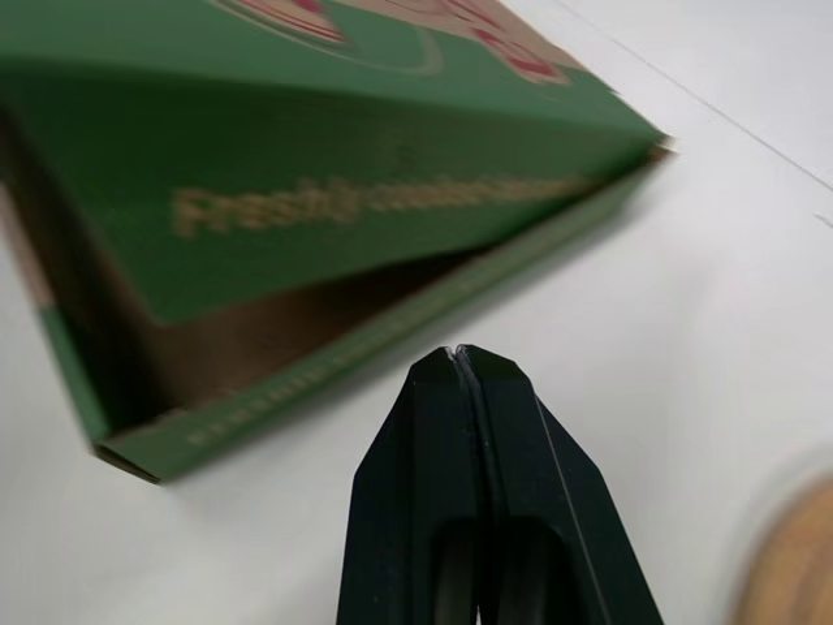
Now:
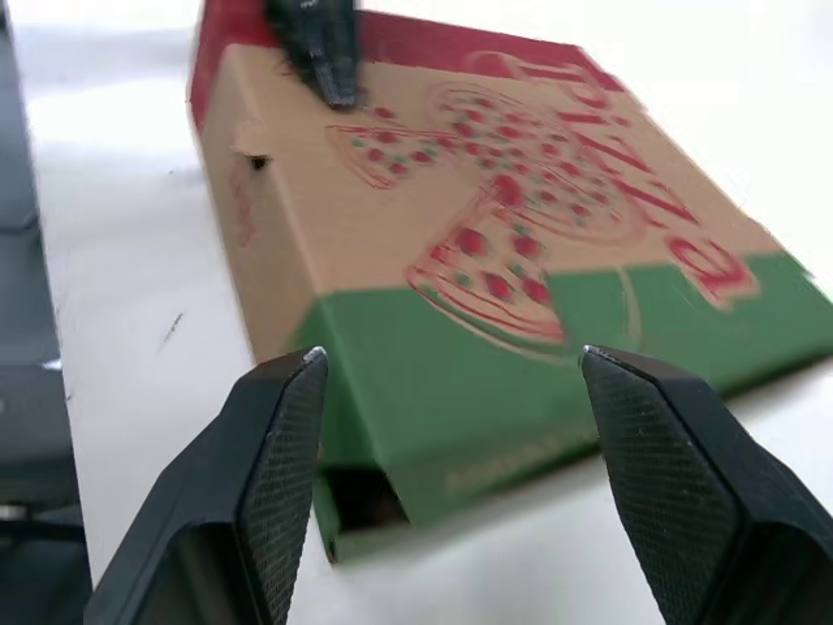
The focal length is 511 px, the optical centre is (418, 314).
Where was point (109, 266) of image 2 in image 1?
out of view
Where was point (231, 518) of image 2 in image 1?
on the gripper
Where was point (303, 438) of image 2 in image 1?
on the gripper
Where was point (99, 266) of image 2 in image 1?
out of view
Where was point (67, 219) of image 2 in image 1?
out of view
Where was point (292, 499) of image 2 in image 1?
on the gripper
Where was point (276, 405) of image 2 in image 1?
on the gripper
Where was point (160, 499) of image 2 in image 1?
on the gripper
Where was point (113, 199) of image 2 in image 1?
out of view
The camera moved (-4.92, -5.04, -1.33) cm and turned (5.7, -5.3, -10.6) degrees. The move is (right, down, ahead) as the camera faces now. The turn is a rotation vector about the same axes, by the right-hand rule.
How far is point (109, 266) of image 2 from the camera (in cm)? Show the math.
Same point in image 1: out of view, so can't triangulate
Estimated depth ≈ 19.9 cm
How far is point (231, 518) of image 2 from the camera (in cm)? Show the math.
Same point in image 1: it moves with the camera, so can't triangulate
Estimated depth ≈ 5.6 cm
